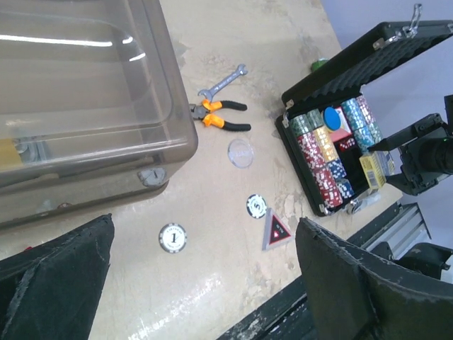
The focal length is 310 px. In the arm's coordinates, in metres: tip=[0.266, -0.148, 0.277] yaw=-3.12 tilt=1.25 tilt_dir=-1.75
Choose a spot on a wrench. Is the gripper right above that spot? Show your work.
Wrench: pixel (209, 92)
Spot straight below the gripper: (101, 258)
Error right in the image ~ 0.136 m
Error up in the image ~ 0.275 m
Image right, in the arm's axes = (cos(yaw), sin(yaw)) = (cos(-3.12), sin(-3.12)) = (-1.000, -0.022)
Image up, in the arm's axes = (-sin(yaw), cos(yaw)) = (0.022, -1.000)
Move = error right * image right + error up * image up = 0.136 * (-1.000, -0.022) + 0.275 * (0.022, -1.000) = (-0.130, -0.278) m
Target = tip + move = (0.266, -0.148) + (-0.130, -0.278) = (0.136, -0.426) m
Length of the move = sqrt((-0.130)**2 + (-0.278)**2) = 0.307 m
Lined up (within 0.02 m)? 0.307 >= 0.02, so no
